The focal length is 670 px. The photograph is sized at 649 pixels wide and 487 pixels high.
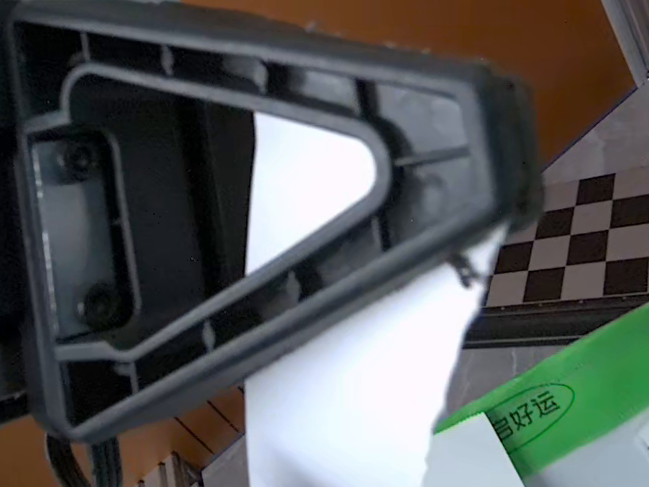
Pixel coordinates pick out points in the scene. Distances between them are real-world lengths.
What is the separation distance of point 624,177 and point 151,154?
0.614 m

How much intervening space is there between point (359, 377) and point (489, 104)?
40 mm

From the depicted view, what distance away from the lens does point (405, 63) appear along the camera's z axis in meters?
0.074

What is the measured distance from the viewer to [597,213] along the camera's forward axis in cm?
62.1

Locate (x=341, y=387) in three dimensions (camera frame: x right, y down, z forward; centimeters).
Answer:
(0.3, 1.8, 9.6)

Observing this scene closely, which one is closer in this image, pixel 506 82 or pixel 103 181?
pixel 506 82

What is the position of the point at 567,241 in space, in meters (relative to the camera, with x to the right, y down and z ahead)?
(0.227, -0.005, 0.621)

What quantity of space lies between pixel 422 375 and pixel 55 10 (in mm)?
72

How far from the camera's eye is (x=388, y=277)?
0.079 metres

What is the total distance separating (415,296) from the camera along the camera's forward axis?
0.082m

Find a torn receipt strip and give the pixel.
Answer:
(335,437)

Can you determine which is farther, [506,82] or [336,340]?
[336,340]

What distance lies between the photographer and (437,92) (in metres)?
0.071

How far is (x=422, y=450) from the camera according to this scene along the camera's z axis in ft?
0.288

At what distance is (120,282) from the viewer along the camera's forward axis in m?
0.110

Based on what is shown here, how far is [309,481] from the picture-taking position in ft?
0.355

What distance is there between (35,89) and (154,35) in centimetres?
2.6
